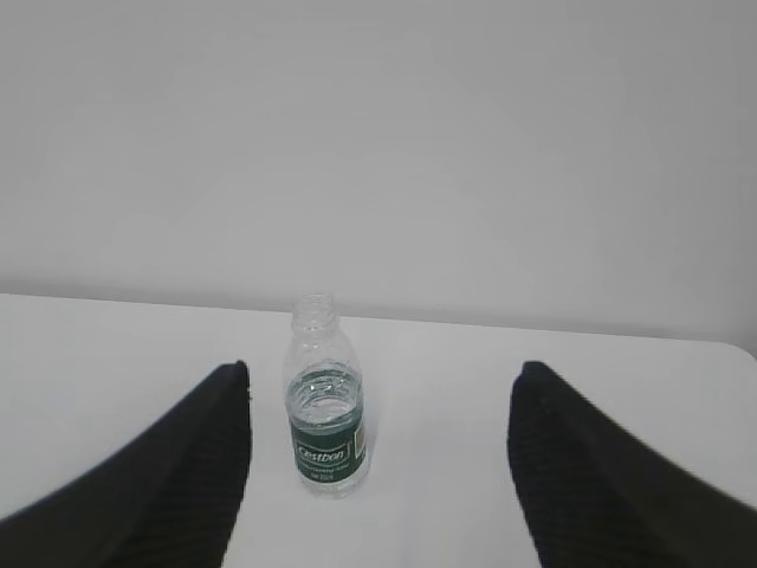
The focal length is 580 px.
The approach-axis offset between the TCP and the bottle is 9.8 in.
In the left-right direction, the bottle is displaced from the claw by 1.3 in left.
